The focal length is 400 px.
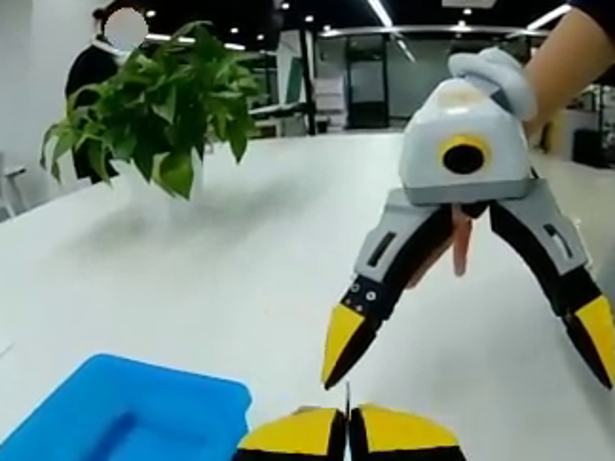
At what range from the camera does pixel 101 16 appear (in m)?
1.34

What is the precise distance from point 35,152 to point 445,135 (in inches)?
125.47

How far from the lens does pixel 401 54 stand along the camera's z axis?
5.29 metres

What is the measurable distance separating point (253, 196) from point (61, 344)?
53.2cm

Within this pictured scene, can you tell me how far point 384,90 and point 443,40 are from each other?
1.17 meters

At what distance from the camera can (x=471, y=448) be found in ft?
0.65

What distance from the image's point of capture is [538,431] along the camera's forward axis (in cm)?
19.7

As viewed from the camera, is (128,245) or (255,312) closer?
(255,312)

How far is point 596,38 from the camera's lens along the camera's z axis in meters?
0.24

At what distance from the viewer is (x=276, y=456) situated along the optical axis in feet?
0.27

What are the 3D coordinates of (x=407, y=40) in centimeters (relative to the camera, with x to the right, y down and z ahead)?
(139.8, -275.9, 521.9)

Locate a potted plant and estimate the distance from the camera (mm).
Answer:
(156, 112), 521 mm

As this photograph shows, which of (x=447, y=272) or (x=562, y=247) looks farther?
(x=447, y=272)

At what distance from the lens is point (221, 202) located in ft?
2.62

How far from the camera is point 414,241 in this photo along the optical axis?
0.770 feet

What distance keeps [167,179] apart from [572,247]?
0.55m

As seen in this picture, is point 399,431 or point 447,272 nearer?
point 399,431

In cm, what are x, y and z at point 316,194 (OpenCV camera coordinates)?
(1.7, -7.1, 79.1)
